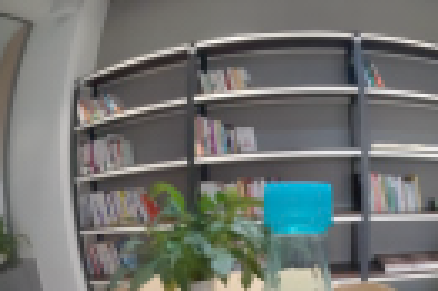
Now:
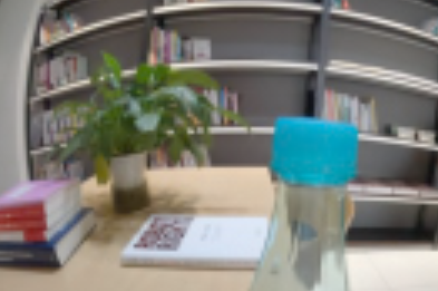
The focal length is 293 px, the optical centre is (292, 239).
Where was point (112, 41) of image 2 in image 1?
[155, 126]
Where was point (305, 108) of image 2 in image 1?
[352, 193]
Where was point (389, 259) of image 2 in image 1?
out of view
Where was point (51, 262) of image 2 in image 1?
out of view
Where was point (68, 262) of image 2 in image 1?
out of view
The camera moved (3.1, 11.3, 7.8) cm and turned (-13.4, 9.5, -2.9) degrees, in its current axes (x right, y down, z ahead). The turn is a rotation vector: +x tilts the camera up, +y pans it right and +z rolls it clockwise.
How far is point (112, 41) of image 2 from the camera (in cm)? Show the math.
Same point in image 1: (155, 126)
Lens distortion: too large to triangulate
Depth by eye ≈ 140.2 cm
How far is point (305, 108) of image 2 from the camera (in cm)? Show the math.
Same point in image 1: (352, 193)
Lens distortion: too large to triangulate
Depth by eye ≈ 189.4 cm
